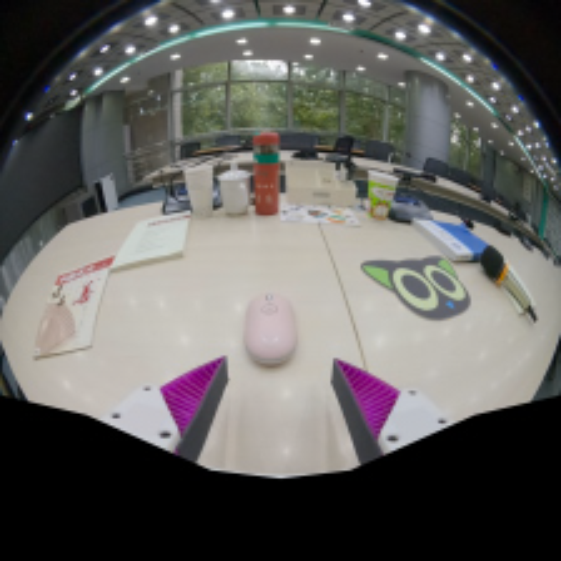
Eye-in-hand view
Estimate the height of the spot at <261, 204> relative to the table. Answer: ~3.0cm.
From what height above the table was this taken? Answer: ~21.6cm.
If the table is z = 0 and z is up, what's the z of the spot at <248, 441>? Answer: ~0.0cm.
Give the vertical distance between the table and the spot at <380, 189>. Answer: ~9.5cm.
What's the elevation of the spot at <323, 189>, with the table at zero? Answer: ~5.0cm.
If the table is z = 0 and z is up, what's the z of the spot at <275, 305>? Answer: ~2.6cm.
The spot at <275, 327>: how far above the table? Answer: ~2.9cm.
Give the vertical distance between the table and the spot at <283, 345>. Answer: ~2.5cm.
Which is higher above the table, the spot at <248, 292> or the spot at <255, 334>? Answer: The spot at <255, 334>.
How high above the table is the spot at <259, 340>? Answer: ~2.7cm.
